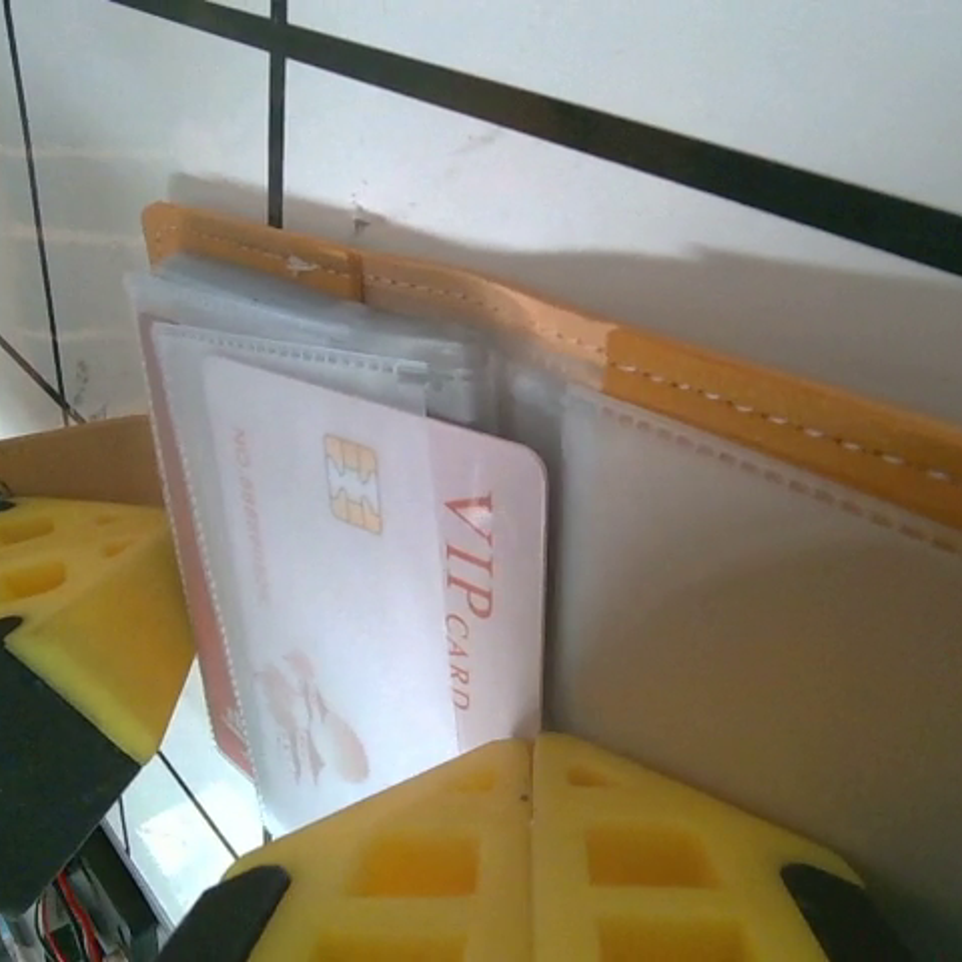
Which way is the white credit card at (379, 610) from the fingertips, left or right, and how far? Give it in mm. Roughly is fine. Format: JSON Use signs: + is right.

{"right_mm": -19}

sideways and vertical correction to aim the gripper at the card holder at (856, 616)? Give it in mm. Roughly is fine. Format: JSON Use signs: + is right and down.

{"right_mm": 27, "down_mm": -32}

What is the forward (approach-axis) distance from the jaw tips to the white credit card at (379, 610)? Give it in mm. Roughly is fine. Format: JSON

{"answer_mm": 14}

need the TCP aimed at the white credit card at (379, 610), camera frame up or down? Format: JSON

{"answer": "up"}

